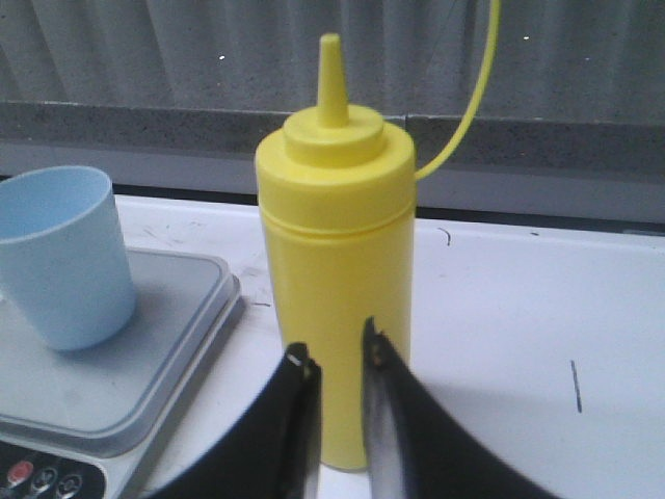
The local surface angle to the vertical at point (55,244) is 7°.
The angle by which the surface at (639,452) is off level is 0°.
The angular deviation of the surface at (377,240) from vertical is 2°.
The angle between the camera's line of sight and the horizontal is 35°.
